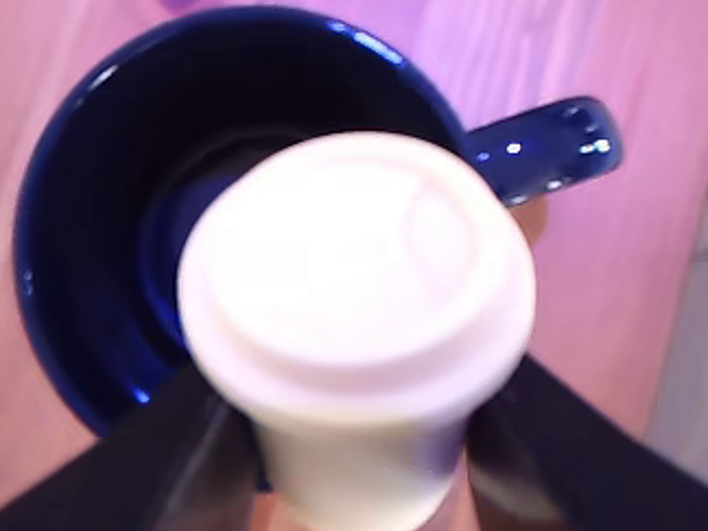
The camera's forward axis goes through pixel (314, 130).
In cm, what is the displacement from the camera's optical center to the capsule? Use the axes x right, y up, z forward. (0.4, -1.6, 9.6)
